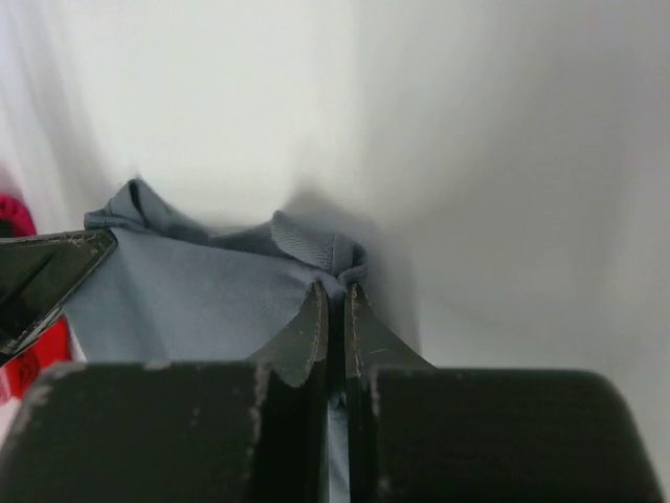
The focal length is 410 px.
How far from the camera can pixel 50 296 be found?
249 millimetres

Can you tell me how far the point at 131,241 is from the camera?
9.99 inches

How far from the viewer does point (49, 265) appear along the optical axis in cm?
25.4

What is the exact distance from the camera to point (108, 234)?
0.26 metres
